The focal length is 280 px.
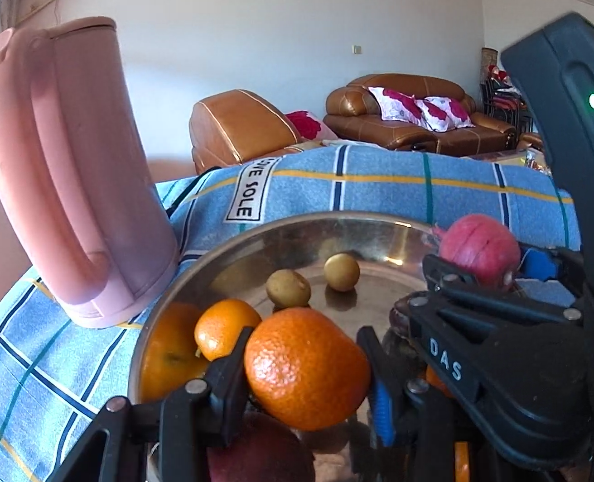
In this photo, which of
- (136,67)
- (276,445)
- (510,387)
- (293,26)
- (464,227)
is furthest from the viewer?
(293,26)

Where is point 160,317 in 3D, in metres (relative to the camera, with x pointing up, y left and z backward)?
(-0.042, 0.079, -0.142)

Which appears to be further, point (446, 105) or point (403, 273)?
point (446, 105)

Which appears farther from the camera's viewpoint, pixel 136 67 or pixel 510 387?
pixel 136 67

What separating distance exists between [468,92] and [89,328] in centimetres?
427.2

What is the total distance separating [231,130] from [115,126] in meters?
0.926

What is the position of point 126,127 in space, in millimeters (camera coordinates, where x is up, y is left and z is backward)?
(86, 125, -163)

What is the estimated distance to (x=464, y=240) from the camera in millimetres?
127

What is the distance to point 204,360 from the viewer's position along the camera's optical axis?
0.489 feet

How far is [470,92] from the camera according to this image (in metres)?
2.885

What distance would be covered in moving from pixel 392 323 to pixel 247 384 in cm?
9.7

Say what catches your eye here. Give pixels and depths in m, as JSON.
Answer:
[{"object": "checked cloth", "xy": [383, 186], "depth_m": 0.223}, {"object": "sofas", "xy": [410, 113], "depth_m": 1.930}, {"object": "steel tray", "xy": [233, 244], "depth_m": 0.192}]

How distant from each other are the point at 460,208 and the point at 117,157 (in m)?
0.268

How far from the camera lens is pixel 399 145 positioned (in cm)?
171.2

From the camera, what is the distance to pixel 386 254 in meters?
0.202

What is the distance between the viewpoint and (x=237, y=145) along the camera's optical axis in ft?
3.188

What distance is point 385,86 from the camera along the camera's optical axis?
217.1cm

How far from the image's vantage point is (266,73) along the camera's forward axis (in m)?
1.973
